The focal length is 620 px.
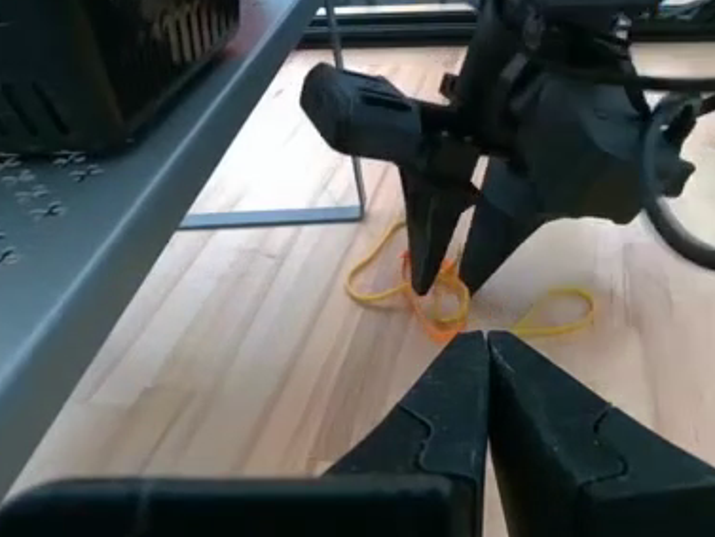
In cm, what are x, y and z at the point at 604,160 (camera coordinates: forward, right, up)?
(21.2, 8.9, 3.9)

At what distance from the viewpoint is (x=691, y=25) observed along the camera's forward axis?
596mm

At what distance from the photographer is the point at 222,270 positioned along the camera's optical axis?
0.384 metres

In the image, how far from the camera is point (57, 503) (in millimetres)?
37

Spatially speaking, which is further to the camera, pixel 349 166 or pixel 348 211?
pixel 349 166

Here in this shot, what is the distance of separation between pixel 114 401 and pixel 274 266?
116mm

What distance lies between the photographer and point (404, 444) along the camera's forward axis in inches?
2.60

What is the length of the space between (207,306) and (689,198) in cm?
30.4

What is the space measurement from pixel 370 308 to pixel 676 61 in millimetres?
437

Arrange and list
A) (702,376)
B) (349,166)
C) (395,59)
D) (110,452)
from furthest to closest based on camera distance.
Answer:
(395,59)
(349,166)
(110,452)
(702,376)

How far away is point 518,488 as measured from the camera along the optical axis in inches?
3.18

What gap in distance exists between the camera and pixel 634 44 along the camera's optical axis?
611 millimetres

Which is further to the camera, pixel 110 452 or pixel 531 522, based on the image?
pixel 110 452

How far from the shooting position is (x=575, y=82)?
0.224 metres

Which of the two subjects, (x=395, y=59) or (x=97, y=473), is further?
(x=395, y=59)

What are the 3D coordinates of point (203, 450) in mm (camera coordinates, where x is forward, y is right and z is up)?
(276, -65, -79)

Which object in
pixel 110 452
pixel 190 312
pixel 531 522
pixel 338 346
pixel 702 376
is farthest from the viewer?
pixel 190 312

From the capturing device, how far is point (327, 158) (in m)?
0.486

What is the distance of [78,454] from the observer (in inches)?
11.29

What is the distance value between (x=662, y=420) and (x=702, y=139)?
0.279 meters

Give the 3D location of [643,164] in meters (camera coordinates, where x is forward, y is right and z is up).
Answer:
(0.215, 0.106, 0.039)

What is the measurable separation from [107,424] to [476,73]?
0.754 ft

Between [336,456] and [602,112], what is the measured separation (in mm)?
174
